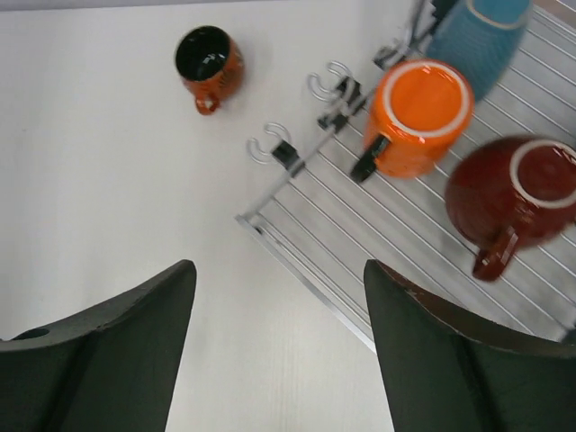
How far do I shift left or right to line up with the dish rack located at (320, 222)? No need to be exact. Answer in a sentence. The off-center distance of the dish rack from the gripper centerline is 4 centimetres to the right.
How far do I shift left or right to line up with the red mug located at (510, 193)? No need to be exact. Answer in a sentence. The off-center distance of the red mug located at (510, 193) from the gripper centerline is 19 centimetres to the right.
How far do I shift left or right to line up with the orange-red mug located at (209, 58)? No need to be exact. Answer in a sentence. The off-center distance of the orange-red mug located at (209, 58) from the gripper centerline is 10 centimetres to the left.
If the gripper moves 5 centimetres in the direction it points, is it still short of the red mug located at (510, 193), or not? yes
Depth to the orange-red mug located at (209, 58), please. No need to be exact. Answer in a sentence. The estimated depth of the orange-red mug located at (209, 58) from the camera is 45 centimetres.
By how much should the gripper move forward to bring its tips level with the dish rack? No need to be exact. Answer in a sentence. For the fingertips to be even with the dish rack, the arm must advance 18 centimetres.
